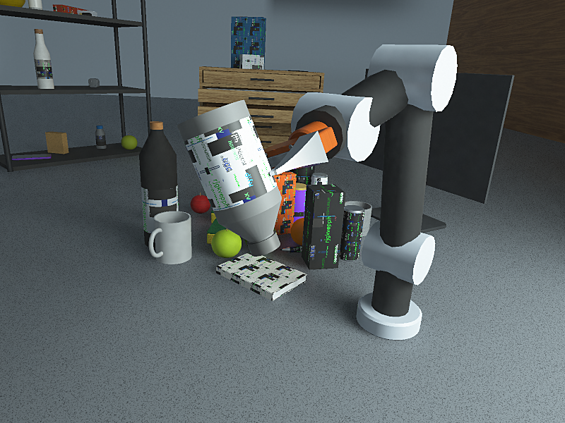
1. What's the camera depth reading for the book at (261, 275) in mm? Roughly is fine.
approximately 909 millimetres
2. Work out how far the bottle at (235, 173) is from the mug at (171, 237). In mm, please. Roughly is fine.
approximately 643 millimetres
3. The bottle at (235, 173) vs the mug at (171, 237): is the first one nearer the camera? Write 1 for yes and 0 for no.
1
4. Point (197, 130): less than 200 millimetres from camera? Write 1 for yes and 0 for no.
0
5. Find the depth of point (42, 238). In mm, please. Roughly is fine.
approximately 1075 millimetres
